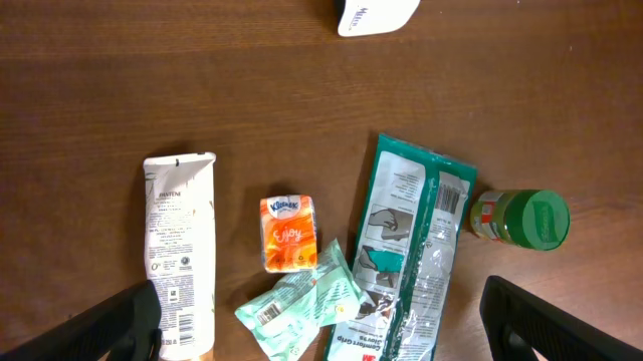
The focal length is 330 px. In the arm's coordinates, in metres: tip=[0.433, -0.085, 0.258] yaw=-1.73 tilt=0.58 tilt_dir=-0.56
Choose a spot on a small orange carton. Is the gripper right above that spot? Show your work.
Small orange carton: at (288, 227)
Going straight down, the gripper lands at: (262, 230)
Error right in the picture ≈ 0.026 m
Error up in the picture ≈ 0.004 m
Picture right, in the arm's axes = (cos(yaw), sin(yaw)) = (cos(-1.73), sin(-1.73)) = (-0.159, -0.987)
Picture up, in the arm's axes = (-sin(yaw), cos(yaw)) = (0.987, -0.159)
Move = error right · picture right + error up · picture up = 0.026 · (-0.159, -0.987) + 0.004 · (0.987, -0.159) = (0.000, -0.026) m
New position = tip + move = (0.433, -0.085) + (0.000, -0.026) = (0.433, -0.111) m
Length of the move = √(0.000² + (-0.026)²) = 0.026 m
Lined up (within 0.02 m)? 0.026 ≥ 0.02, so no
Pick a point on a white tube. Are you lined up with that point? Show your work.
White tube: at (179, 174)
Going straight down, the gripper lands at: (262, 230)
Error right in the picture ≈ -0.081 m
Error up in the picture ≈ 0.054 m
Picture right, in the arm's axes = (cos(yaw), sin(yaw)) = (cos(-1.73), sin(-1.73)) = (-0.159, -0.987)
Picture up, in the arm's axes = (-sin(yaw), cos(yaw)) = (0.987, -0.159)
Move = error right · picture right + error up · picture up = -0.081 · (-0.159, -0.987) + 0.054 · (0.987, -0.159) = (0.066, 0.071) m
New position = tip + move = (0.433, -0.085) + (0.066, 0.071) = (0.499, -0.014) m
Length of the move = √(0.066² + 0.071²) = 0.097 m
Lined up (within 0.02 m)? 0.097 ≥ 0.02, so no
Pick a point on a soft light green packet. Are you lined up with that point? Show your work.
Soft light green packet: at (311, 301)
Going straight down, the gripper lands at: (262, 230)
Error right in the picture ≈ 0.050 m
Error up in the picture ≈ -0.071 m
Picture right, in the arm's axes = (cos(yaw), sin(yaw)) = (cos(-1.73), sin(-1.73)) = (-0.159, -0.987)
Picture up, in the arm's axes = (-sin(yaw), cos(yaw)) = (0.987, -0.159)
Move = error right · picture right + error up · picture up = 0.050 · (-0.159, -0.987) + (-0.071) · (0.987, -0.159) = (-0.078, -0.038) m
New position = tip + move = (0.433, -0.085) + (-0.078, -0.038) = (0.355, -0.123) m
Length of the move = √((-0.078)² + (-0.038)²) = 0.087 m
Lined up (within 0.02 m)? 0.087 ≥ 0.02, so no
